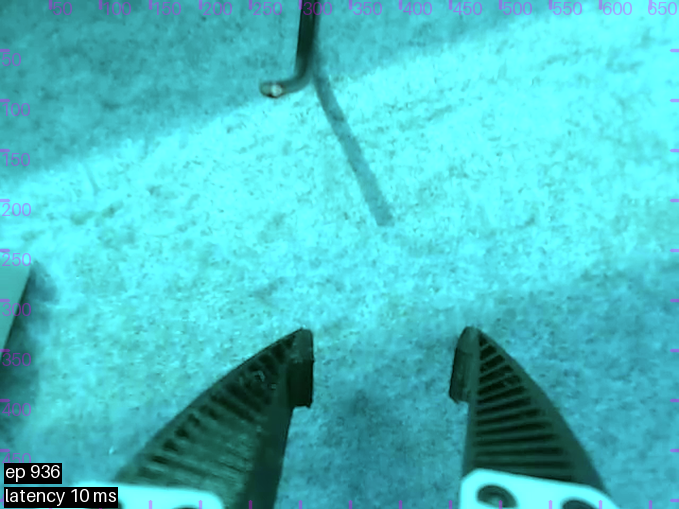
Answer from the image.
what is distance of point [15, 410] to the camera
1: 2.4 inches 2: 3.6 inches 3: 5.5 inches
3
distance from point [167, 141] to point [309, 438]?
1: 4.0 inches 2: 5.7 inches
1
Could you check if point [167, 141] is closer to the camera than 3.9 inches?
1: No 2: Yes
1
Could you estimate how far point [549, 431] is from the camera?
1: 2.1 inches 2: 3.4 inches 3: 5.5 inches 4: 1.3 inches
2
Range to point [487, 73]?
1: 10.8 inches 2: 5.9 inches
2
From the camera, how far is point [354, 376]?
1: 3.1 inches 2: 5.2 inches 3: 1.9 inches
2
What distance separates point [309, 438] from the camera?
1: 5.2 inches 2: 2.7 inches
1
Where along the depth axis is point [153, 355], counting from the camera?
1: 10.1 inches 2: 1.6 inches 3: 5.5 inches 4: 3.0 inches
3
